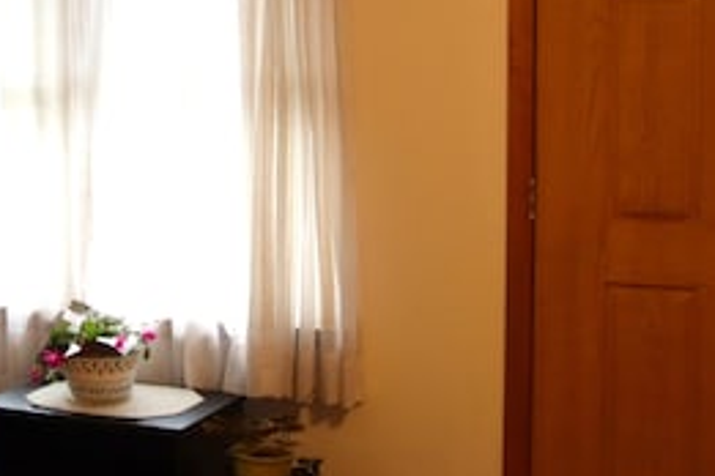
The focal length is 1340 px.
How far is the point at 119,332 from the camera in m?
3.46

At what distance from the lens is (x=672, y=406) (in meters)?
3.49

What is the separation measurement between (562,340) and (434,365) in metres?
0.33

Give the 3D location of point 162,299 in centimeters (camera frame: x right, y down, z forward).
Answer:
(-53, 17, 367)

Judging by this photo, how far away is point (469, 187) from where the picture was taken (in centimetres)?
350

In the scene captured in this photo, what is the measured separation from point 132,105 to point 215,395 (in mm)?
814

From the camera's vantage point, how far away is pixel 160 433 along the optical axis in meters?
3.30

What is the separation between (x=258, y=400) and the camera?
3.70m

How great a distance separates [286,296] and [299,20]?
72 centimetres

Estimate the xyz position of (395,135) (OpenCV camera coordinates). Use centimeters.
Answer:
(10, -27, 352)

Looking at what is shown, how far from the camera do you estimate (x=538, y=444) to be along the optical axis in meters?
3.57

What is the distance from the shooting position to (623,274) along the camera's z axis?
347 centimetres

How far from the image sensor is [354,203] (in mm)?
3523

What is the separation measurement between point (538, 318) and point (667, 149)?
532 mm

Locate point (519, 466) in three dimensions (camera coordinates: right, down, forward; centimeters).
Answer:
(40, 58, 357)

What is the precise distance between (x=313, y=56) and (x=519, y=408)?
1044 millimetres

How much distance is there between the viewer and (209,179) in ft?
11.7

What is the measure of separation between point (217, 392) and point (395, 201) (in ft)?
2.31
